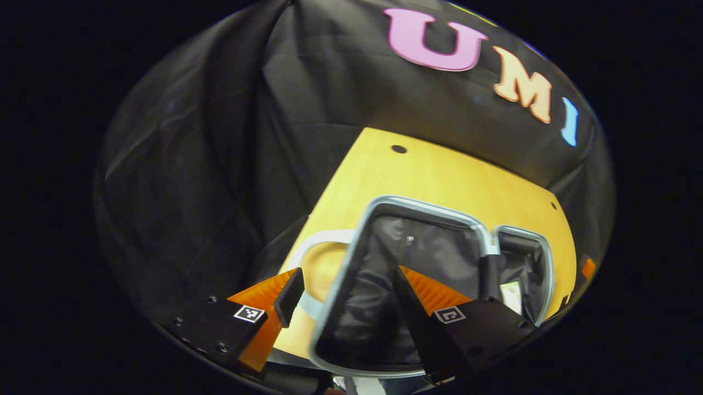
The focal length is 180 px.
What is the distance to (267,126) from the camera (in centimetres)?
52.8

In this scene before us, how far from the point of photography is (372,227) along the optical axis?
26.2cm

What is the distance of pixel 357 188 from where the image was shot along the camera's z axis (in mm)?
378

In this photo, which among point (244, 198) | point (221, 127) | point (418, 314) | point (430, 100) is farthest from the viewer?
point (244, 198)

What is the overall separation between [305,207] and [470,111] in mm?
910

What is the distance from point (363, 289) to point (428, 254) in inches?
4.50

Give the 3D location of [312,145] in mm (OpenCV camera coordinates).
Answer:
(-156, -260, 661)

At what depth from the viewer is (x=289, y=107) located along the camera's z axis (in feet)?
1.74

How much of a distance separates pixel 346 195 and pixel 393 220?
128 millimetres

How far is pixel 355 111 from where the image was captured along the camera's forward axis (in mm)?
538

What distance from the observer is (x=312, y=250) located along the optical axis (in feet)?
0.85

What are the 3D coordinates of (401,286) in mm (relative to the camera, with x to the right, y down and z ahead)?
(36, 69, 110)

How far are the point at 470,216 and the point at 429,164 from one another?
260 millimetres

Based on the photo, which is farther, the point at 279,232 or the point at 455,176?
the point at 279,232

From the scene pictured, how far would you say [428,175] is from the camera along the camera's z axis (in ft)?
1.42

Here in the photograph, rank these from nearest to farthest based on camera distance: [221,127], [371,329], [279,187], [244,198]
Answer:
[371,329] → [221,127] → [244,198] → [279,187]

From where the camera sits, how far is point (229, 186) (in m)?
0.46

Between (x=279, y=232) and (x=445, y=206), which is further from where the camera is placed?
(x=279, y=232)

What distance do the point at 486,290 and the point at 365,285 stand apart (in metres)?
0.18

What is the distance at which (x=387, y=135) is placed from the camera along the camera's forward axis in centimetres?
57.1

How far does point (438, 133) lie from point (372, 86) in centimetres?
29.2

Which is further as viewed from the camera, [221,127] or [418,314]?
[221,127]

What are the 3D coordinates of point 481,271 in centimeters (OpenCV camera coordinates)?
(20.5, 12.4, 19.9)
